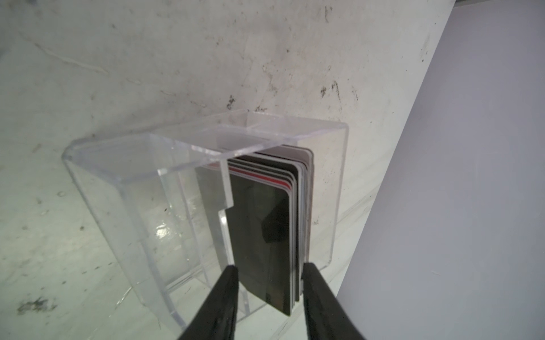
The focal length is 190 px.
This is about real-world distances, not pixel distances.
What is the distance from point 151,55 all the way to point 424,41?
0.368m

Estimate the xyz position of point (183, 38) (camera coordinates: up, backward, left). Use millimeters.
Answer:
(60, -96, 43)

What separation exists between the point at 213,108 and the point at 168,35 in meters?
0.039

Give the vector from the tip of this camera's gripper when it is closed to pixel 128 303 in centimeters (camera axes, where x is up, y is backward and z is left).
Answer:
(-3.1, -2.6, 9.0)

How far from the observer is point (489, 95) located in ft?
1.060

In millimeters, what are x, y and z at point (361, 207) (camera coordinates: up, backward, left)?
(-68, -337, -163)

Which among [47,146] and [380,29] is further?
[380,29]

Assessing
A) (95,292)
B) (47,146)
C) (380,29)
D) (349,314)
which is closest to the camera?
(47,146)

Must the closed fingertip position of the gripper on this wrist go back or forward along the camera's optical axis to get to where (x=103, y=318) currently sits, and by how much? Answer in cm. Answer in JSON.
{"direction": "forward", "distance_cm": 2.0}

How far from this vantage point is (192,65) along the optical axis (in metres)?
0.102

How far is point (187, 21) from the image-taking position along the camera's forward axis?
9.5 centimetres

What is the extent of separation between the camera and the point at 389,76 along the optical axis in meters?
0.249

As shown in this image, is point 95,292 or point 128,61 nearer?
point 128,61

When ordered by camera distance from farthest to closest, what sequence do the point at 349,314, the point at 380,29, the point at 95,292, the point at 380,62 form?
the point at 349,314, the point at 380,62, the point at 380,29, the point at 95,292

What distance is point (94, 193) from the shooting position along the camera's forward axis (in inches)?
3.66

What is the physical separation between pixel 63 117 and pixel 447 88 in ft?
1.714

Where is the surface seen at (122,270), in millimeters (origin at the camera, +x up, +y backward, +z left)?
(-58, -113, 87)

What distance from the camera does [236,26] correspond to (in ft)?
0.362

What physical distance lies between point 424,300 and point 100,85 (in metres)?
0.536

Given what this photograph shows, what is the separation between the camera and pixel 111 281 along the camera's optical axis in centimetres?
11.1

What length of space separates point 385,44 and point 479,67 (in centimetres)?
26.3

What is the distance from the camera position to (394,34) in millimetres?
225

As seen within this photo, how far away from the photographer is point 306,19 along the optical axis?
0.140 meters

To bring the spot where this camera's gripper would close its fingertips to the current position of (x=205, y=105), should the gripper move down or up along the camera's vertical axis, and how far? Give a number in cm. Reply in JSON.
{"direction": "up", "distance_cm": 8.4}

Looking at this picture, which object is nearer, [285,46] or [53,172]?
[53,172]

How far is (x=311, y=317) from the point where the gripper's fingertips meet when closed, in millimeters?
24

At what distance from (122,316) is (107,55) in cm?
14.2
